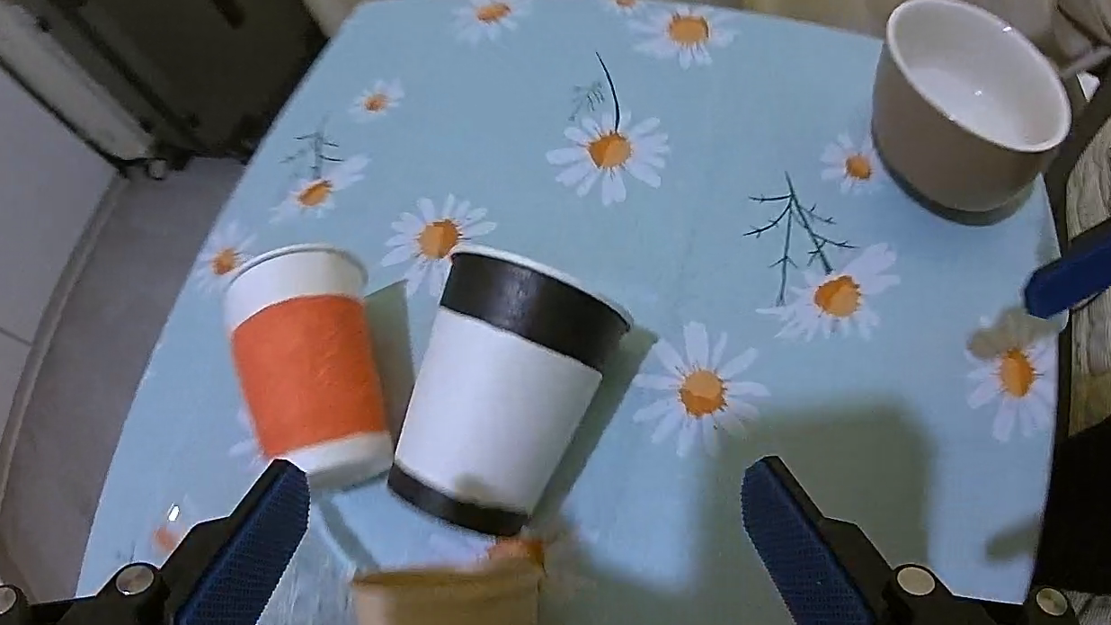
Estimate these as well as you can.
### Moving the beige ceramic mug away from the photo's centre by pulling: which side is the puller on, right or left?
right

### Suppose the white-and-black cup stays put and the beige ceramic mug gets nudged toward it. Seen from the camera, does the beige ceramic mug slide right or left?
left

